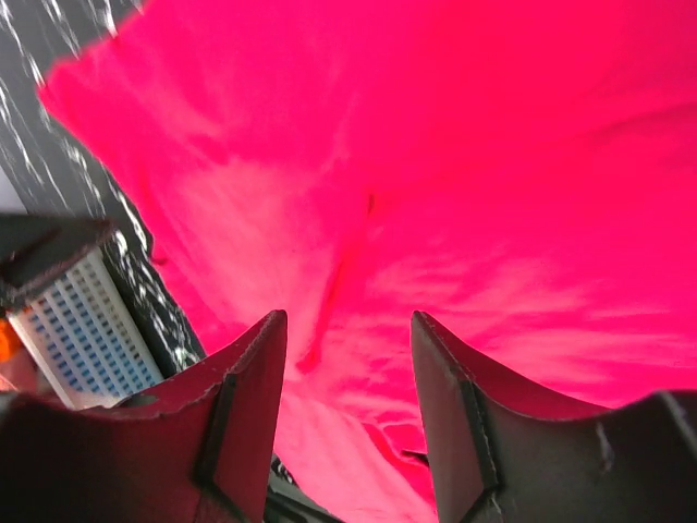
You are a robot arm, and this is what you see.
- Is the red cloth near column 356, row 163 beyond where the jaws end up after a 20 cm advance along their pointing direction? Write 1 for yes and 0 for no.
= 0
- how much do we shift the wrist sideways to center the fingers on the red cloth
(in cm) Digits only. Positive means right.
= 0.4
